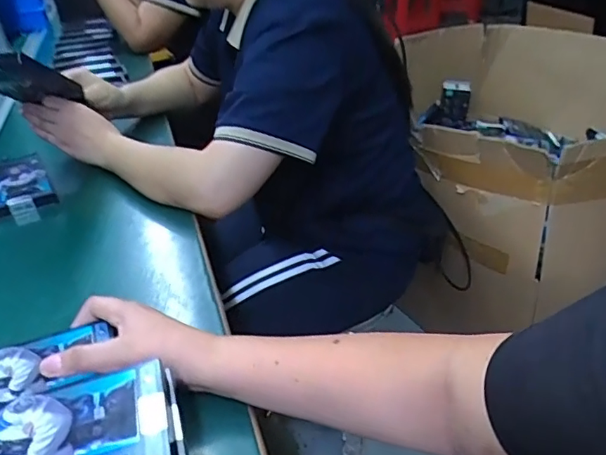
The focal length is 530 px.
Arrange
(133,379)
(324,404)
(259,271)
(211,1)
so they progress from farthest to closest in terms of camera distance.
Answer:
(259,271), (211,1), (324,404), (133,379)

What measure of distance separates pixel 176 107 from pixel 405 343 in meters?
0.879

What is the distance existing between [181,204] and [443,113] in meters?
1.273

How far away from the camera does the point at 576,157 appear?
0.874 meters

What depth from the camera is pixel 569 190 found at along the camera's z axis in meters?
0.930

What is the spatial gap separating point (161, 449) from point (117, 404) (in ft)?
0.150

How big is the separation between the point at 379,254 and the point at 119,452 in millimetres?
683

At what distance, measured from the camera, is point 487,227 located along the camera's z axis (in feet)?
3.415

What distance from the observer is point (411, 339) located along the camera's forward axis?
37.8 cm

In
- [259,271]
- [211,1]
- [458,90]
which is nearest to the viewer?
[211,1]

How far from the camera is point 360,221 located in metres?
0.874

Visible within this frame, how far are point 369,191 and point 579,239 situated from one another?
1.569 ft

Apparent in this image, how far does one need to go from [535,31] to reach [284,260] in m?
1.077

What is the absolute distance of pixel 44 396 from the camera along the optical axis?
331mm

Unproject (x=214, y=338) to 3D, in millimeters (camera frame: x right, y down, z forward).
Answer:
(-70, 88, 415)

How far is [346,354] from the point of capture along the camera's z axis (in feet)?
1.214

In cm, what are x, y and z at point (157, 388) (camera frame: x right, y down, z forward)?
(-8.8, 9.9, 32.3)

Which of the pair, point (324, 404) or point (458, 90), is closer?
point (324, 404)

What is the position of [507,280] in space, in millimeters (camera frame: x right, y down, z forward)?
(438, 114, 1090)

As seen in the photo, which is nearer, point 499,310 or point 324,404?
point 324,404

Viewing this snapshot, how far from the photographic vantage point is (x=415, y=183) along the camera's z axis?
40.78 inches

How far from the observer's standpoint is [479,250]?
1082mm

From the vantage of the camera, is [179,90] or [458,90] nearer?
[179,90]
